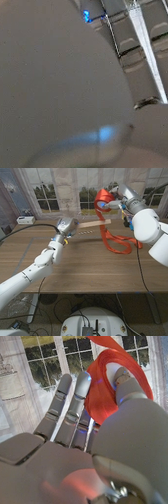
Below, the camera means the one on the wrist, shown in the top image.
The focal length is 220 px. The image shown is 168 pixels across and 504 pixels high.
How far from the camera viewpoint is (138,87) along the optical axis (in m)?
0.110

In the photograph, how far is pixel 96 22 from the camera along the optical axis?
0.442ft

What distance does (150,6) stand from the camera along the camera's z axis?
119mm

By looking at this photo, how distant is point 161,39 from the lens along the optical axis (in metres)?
0.112

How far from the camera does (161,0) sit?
11.7cm
